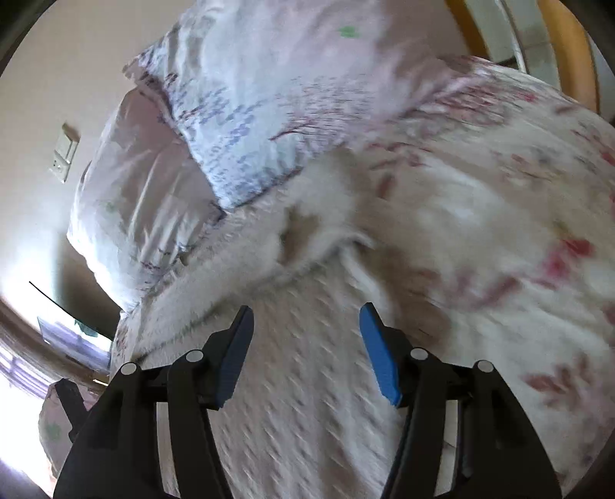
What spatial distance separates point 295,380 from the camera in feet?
0.45

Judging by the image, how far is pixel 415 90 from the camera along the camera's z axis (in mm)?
217

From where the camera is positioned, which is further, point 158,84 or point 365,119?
point 158,84

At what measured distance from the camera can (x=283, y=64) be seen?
0.727ft

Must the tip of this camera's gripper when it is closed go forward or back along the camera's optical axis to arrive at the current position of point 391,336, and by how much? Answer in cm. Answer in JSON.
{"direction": "back", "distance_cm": 4.7}

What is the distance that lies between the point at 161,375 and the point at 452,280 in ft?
0.49

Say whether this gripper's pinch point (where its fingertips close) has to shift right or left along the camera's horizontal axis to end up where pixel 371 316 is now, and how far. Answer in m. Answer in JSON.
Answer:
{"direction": "right", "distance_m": 0.027}

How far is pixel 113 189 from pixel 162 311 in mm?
247

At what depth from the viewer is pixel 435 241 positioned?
14.2 centimetres

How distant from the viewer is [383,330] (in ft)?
0.28

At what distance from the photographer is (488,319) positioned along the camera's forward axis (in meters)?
0.09

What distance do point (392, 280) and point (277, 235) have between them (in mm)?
141

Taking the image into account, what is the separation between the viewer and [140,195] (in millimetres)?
343

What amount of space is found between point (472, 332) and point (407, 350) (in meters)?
0.06

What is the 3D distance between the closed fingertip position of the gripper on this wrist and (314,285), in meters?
0.06

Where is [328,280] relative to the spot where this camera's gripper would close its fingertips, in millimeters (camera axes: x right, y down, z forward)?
(15, -13, 49)

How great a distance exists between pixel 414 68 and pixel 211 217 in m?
0.39

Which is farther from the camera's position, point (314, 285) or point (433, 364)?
point (314, 285)

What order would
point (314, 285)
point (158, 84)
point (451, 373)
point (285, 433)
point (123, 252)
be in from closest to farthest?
point (451, 373) < point (285, 433) < point (314, 285) < point (158, 84) < point (123, 252)

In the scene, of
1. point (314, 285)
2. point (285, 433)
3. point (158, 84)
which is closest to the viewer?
point (285, 433)

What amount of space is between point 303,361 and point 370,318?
0.07 meters

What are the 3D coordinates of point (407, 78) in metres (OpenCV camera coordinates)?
(0.119, -0.203, 0.208)

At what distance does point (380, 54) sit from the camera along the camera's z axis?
19.5 cm

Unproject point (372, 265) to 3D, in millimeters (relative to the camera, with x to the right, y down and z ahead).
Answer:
(46, 11, 162)

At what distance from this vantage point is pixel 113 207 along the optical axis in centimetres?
33.6

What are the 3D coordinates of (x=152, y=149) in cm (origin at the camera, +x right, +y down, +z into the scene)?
(-27.0, -17.4, 32.0)

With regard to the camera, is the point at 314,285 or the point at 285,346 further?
the point at 314,285
